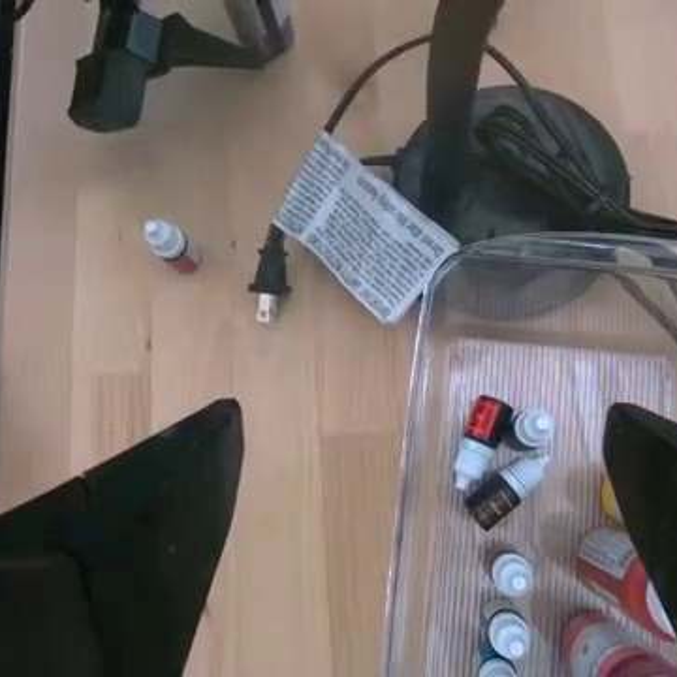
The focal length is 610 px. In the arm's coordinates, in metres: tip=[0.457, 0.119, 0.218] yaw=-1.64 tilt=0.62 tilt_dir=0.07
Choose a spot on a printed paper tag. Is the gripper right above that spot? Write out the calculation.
Printed paper tag: at (367, 234)
Where the gripper would land: (428, 479)
Error right in the picture ≈ -0.029 m
Error up in the picture ≈ 0.121 m
Picture right, in the arm's axes = (cos(yaw), sin(yaw)) = (cos(-1.64), sin(-1.64)) = (-0.069, -0.998)
Picture up, in the arm's axes = (-sin(yaw), cos(yaw)) = (0.998, -0.069)
Move = error right × picture right + error up × picture up = -0.029 × (-0.069, -0.998) + 0.121 × (0.998, -0.069) = (0.123, 0.021) m
New position = tip + move = (0.457, 0.119) + (0.123, 0.021) = (0.580, 0.140) m
Distance to move = √(0.123² + 0.021²) = 0.125 m
Lined up (within 0.02 m)? 0.125 ≥ 0.02, so no
